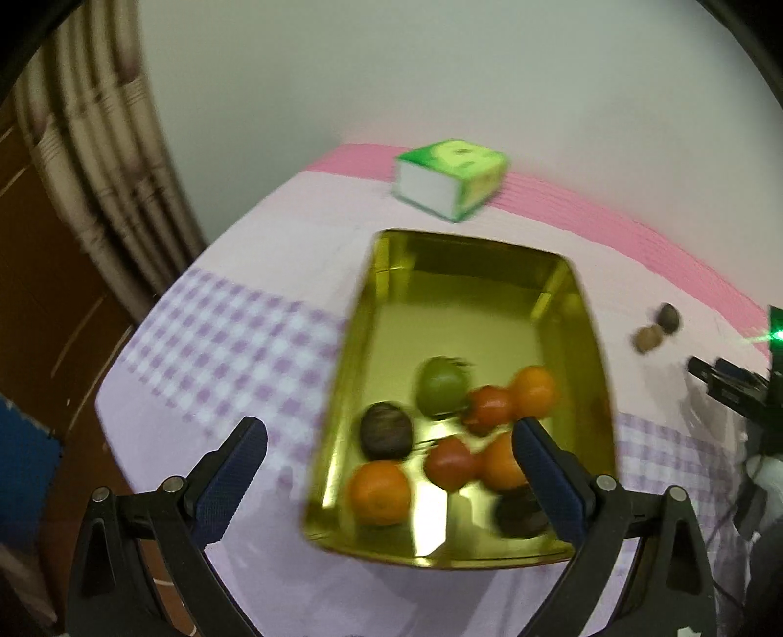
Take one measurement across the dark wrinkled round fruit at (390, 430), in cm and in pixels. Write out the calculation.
Real span ≈ 3.1 cm
Edge pixels: (359, 431), (412, 430)
Span in pixels = √((412 − 359)² + (431 − 430)²) = 53 px
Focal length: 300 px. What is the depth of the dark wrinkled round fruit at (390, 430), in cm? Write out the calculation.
Depth = focal length × real span ÷ span in pixels = 300 × 3.1 ÷ 53 = 17.5 cm
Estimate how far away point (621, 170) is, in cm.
33.3
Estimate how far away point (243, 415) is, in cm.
19.6
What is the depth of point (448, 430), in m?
0.193
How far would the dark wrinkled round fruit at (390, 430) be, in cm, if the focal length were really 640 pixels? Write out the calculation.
Depth = focal length × real span ÷ span in pixels = 640 × 3.1 ÷ 53 = 37.4 cm
